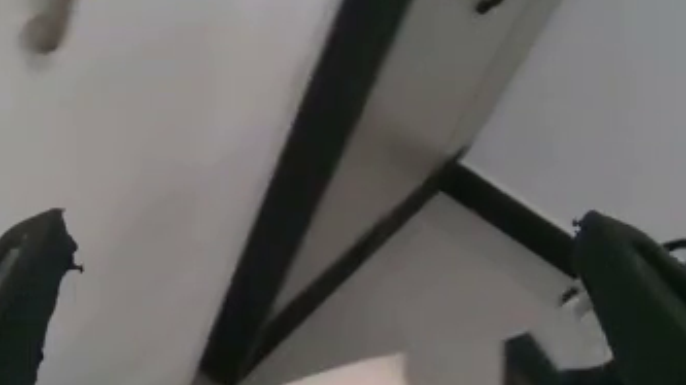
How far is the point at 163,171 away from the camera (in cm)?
30.8

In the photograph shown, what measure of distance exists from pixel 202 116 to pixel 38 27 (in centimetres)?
11.7

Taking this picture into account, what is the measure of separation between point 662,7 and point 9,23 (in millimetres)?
1032

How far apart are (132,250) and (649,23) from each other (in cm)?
96.1

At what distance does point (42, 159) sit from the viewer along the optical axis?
0.754 ft

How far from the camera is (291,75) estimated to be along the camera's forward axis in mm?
392

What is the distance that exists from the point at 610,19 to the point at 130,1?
3.217 ft

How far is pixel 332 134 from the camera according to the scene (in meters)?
0.531

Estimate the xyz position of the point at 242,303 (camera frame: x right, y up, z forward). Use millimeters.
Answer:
(-98, -107, 633)

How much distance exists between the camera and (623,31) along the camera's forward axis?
1.080 metres

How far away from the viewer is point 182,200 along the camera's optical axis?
1.102 feet

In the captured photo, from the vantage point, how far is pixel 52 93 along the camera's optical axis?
0.222 metres

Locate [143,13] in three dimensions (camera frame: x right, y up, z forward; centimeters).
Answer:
(-7.5, 6.7, 25.2)

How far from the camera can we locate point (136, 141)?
278 mm

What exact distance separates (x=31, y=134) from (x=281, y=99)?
0.189 m

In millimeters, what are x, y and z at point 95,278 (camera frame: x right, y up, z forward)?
(-114, -40, 297)

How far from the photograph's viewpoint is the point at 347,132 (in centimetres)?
53.3
